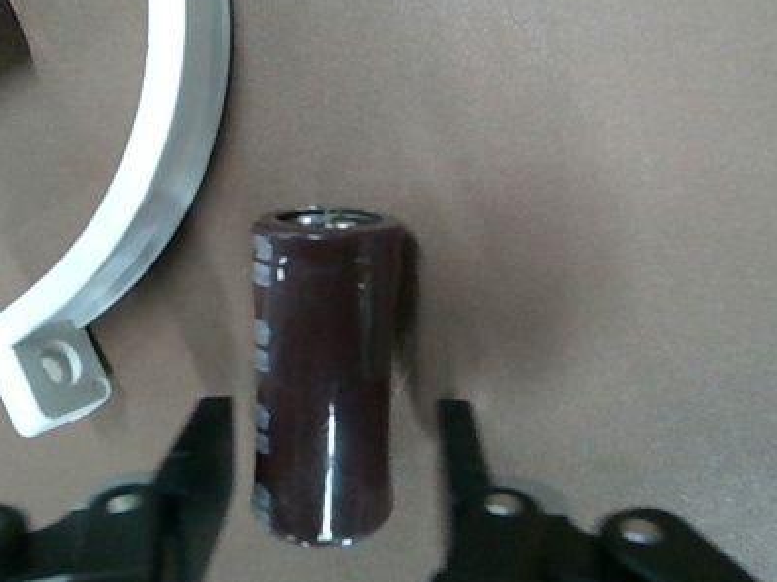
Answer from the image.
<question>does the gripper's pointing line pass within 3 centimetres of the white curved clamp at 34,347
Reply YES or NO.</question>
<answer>NO</answer>
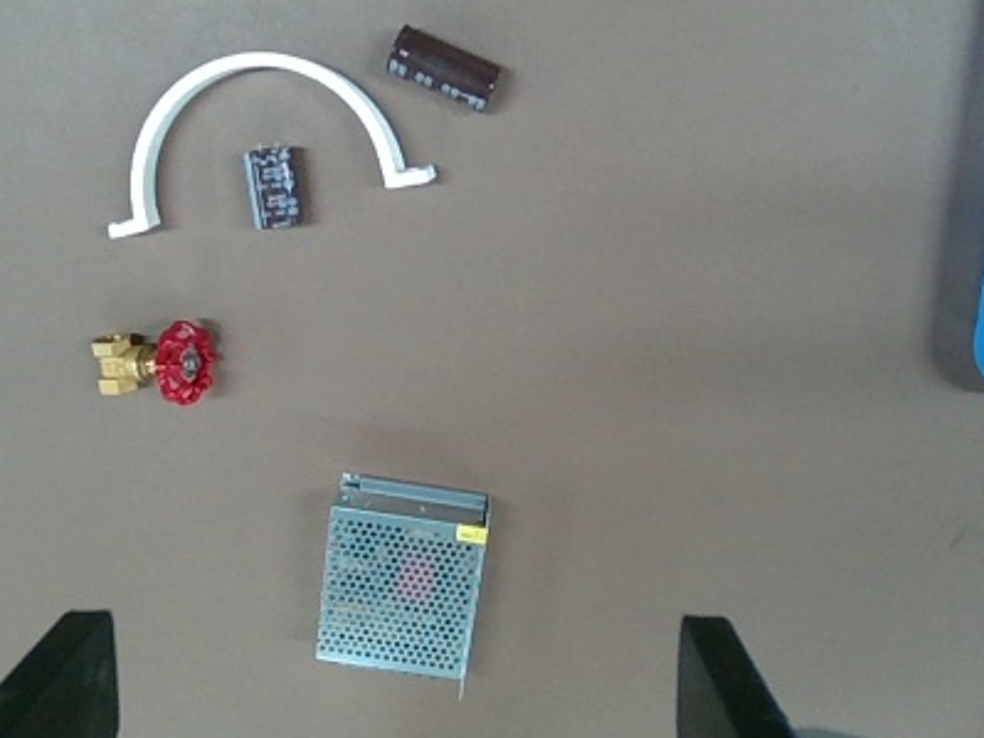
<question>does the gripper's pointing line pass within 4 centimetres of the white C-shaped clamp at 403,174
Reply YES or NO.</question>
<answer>NO</answer>
